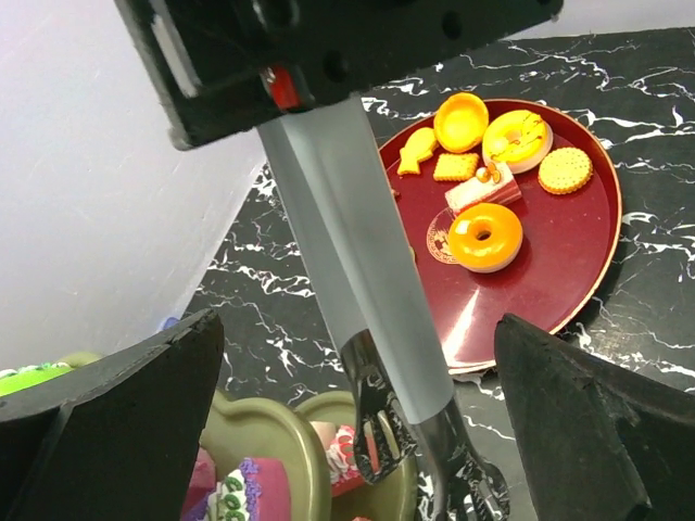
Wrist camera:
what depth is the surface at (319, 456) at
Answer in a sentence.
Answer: Seen from the camera, the surface at (319, 456) lies at a depth of 12 in.
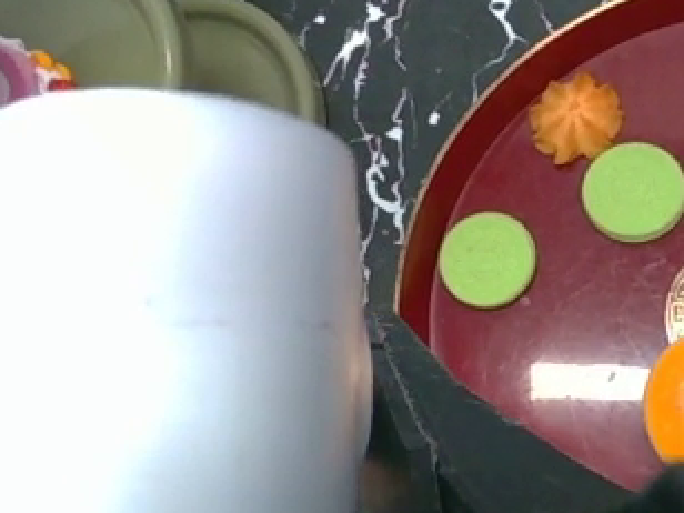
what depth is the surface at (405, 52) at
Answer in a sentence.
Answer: Seen from the camera, the surface at (405, 52) lies at a depth of 20 in.
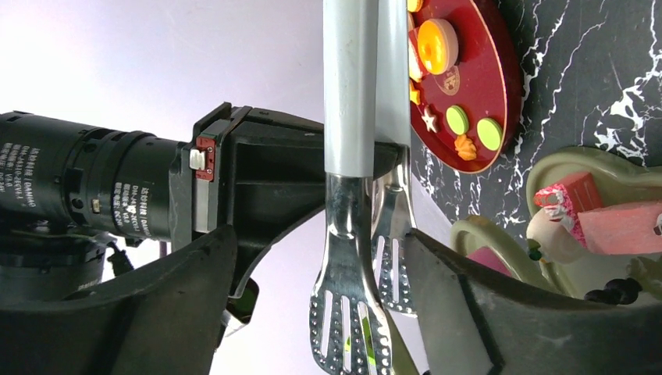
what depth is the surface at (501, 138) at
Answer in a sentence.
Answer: Seen from the camera, the surface at (501, 138) lies at a depth of 15 in.
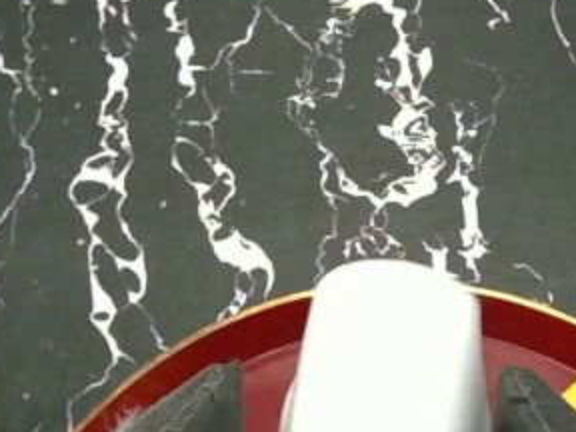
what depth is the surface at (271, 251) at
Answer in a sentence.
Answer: Seen from the camera, the surface at (271, 251) lies at a depth of 15 in.
